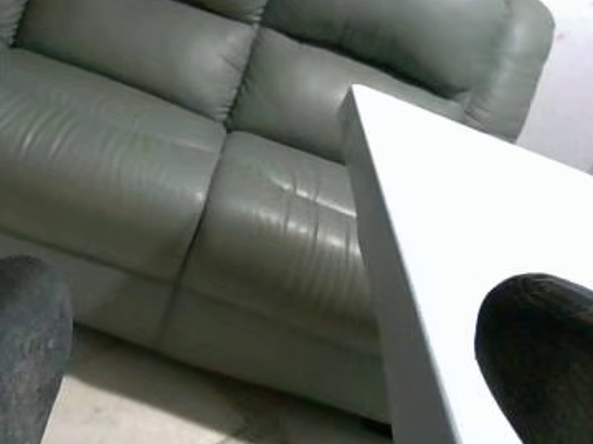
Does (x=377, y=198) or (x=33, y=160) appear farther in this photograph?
(x=33, y=160)

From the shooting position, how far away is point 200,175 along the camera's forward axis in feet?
3.33

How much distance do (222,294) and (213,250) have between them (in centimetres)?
8.2

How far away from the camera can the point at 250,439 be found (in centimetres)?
111.1

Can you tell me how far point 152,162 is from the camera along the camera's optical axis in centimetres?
99.1

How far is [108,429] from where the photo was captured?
1000 mm

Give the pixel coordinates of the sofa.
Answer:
(113, 58)

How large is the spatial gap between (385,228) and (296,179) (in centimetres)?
67.0

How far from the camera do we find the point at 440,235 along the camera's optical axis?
0.47 meters

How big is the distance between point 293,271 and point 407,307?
644 mm

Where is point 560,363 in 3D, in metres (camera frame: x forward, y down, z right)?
(0.086, 0.018, 0.033)

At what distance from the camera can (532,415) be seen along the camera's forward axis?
93 mm

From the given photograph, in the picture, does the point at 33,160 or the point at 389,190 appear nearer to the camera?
the point at 389,190

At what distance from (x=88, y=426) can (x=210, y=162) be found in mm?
456

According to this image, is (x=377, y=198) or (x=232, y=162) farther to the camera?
(x=232, y=162)

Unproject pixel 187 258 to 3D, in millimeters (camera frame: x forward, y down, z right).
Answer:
(992, 55, -164)

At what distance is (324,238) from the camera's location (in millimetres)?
1016

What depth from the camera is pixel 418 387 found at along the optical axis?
0.31 meters
